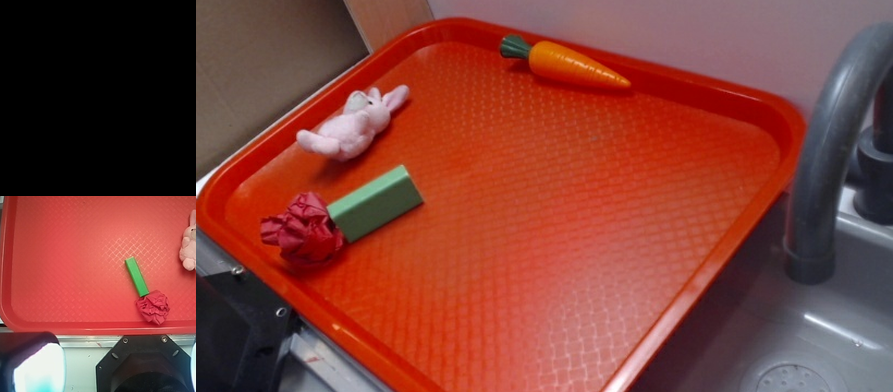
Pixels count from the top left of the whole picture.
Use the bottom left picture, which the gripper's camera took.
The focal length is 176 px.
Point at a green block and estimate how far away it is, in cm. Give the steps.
Pixel: (136, 276)
Edges: (128, 258), (144, 295)
Size in pixels = √((144 - 128)² + (295 - 258)²) = 40 px
Real size ≈ 6.4 cm
Depth = focal length × real size / size in pixels = 176 × 6.4 / 40 = 28.2 cm
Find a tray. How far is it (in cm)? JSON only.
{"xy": [66, 257], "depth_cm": 30.9}
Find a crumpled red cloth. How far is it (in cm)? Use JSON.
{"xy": [152, 307], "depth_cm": 26.4}
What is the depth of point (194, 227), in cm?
27.1
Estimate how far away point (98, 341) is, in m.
0.292
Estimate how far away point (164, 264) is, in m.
0.297
